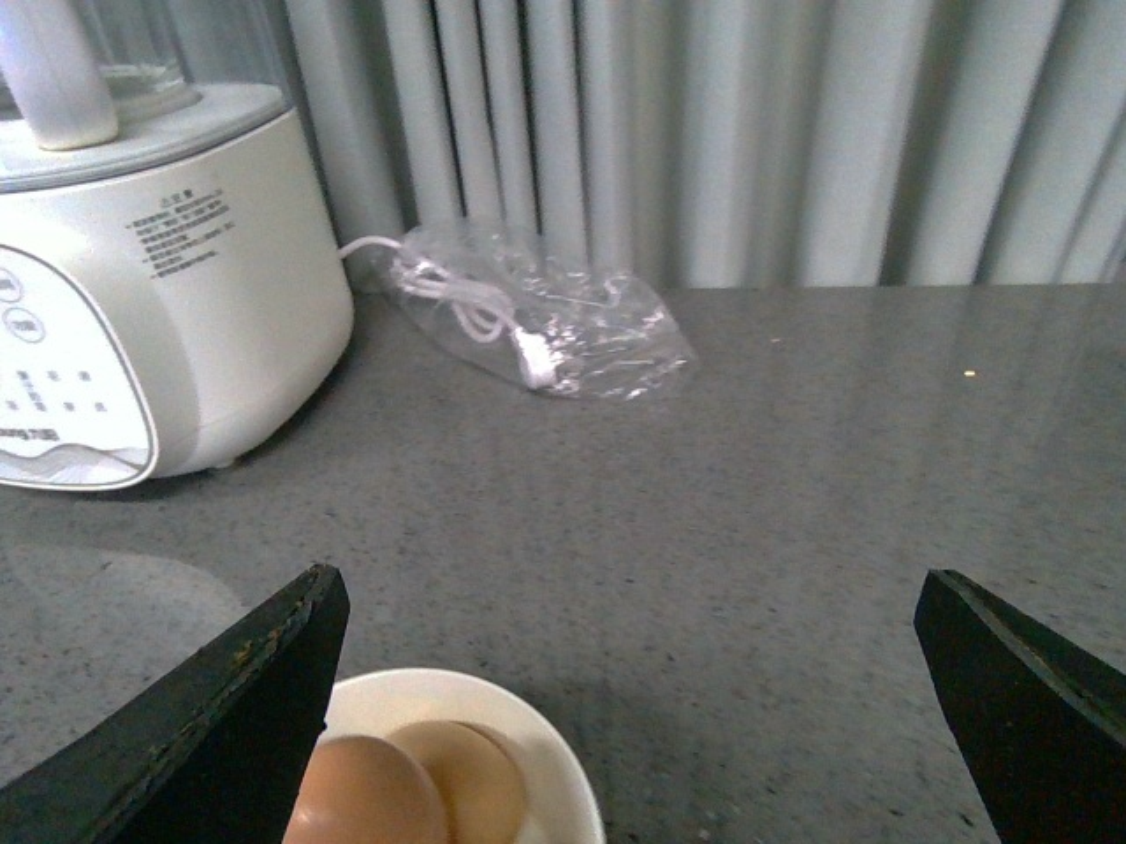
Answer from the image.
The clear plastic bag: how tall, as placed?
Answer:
58 millimetres.
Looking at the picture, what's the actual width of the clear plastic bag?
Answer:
90 millimetres.
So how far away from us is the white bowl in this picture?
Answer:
194 millimetres.
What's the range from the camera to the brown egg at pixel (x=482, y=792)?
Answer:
195 millimetres.
